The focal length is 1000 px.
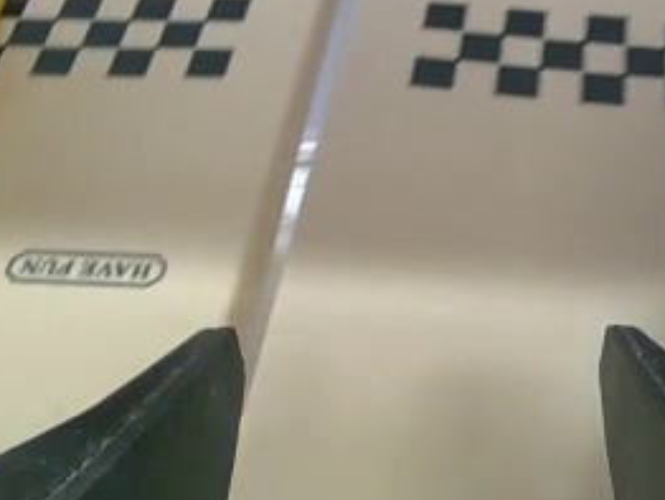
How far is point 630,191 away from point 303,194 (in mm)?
85

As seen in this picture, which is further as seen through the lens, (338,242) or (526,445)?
(338,242)

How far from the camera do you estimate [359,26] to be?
298 mm

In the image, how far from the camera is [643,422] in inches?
4.41

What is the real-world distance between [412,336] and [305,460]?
38 mm

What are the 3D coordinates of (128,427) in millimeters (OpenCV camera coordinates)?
(-21, 18, 108)

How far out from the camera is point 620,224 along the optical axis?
0.243m

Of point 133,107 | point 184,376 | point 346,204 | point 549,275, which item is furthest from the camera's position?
point 133,107

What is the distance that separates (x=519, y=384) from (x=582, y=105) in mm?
90

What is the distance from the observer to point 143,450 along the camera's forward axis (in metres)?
0.106

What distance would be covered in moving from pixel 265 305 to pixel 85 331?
0.042 metres

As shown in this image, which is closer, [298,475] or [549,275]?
[298,475]

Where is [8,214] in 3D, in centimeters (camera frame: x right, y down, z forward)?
(-8.3, -0.9, 27.1)

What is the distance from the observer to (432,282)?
240mm

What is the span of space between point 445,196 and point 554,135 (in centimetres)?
3.6

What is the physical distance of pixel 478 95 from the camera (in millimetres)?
276

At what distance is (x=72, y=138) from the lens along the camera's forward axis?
0.939 feet

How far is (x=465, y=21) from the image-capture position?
11.57 inches

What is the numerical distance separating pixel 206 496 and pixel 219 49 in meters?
0.193

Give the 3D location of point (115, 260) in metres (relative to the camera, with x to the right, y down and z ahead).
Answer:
(-0.053, 0.002, 0.257)

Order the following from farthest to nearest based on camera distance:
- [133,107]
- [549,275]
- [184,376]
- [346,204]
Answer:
1. [133,107]
2. [346,204]
3. [549,275]
4. [184,376]

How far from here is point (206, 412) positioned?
0.428 ft

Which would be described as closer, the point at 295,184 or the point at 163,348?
the point at 163,348
